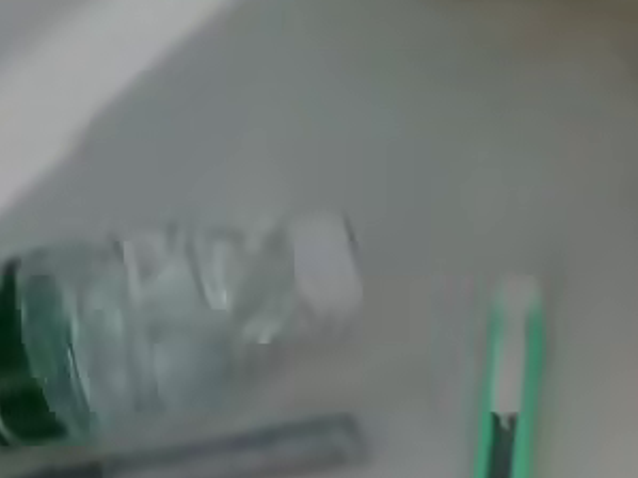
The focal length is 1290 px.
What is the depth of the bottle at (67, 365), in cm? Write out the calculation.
True size ≈ 5.8 cm
Edges: (37, 253), (89, 442)
Size in pixels = √((89 - 37)² + (442 - 253)²) = 196 px
Depth = focal length × true size / size in pixels = 1290 × 5.8 / 196 = 38.2 cm
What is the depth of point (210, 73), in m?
0.480
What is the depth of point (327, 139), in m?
0.448
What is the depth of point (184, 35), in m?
0.496
